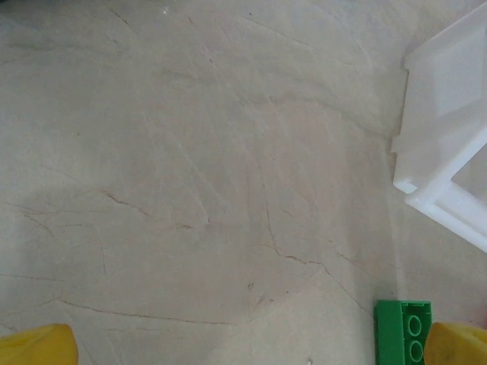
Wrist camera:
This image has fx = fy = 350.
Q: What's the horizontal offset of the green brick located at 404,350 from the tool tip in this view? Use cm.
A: Looks like 9.8 centimeters right.
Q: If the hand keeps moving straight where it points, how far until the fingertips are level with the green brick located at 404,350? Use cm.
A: Approx. 8.9 centimeters.
